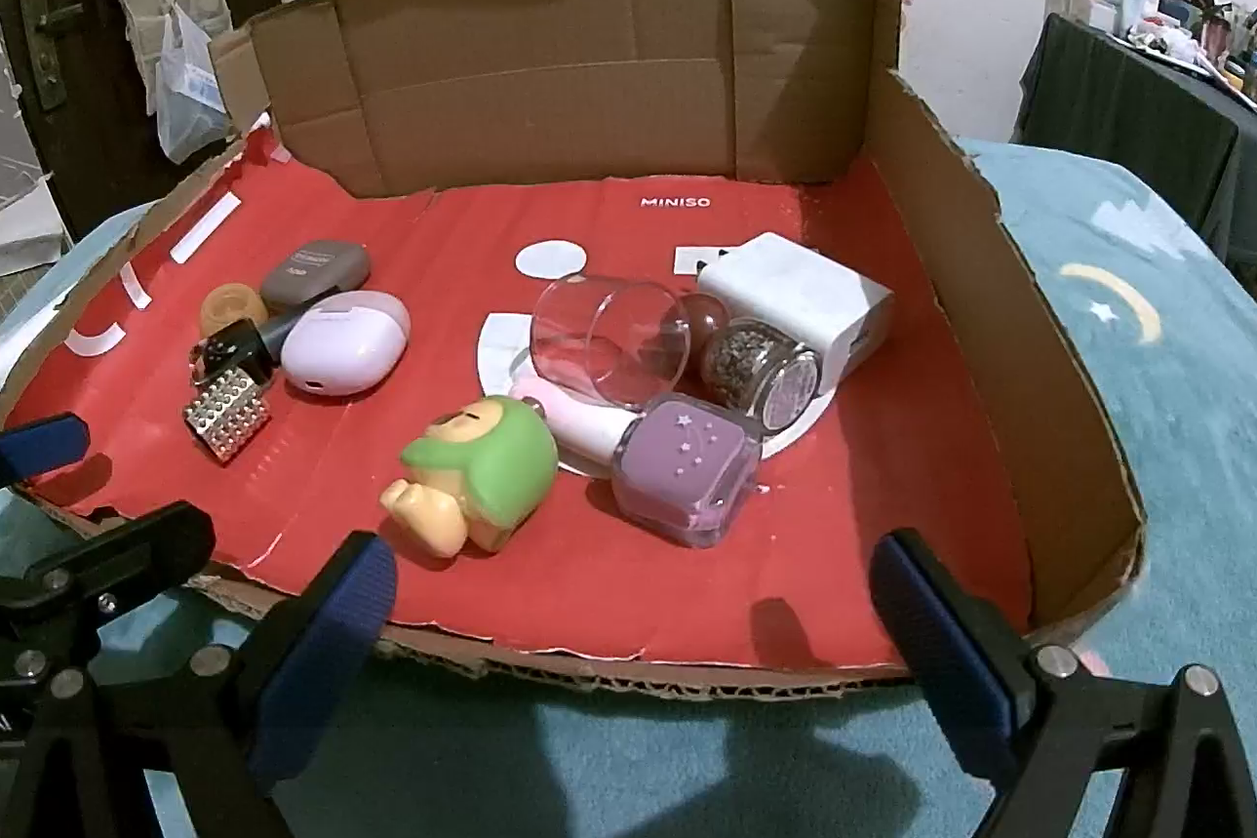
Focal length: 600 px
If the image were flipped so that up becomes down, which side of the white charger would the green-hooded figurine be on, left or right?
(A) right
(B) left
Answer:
(B) left
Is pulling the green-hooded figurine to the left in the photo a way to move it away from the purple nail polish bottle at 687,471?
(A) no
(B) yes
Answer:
(B) yes
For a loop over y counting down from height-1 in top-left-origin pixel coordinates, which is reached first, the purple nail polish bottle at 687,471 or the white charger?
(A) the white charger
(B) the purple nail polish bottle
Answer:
(B) the purple nail polish bottle
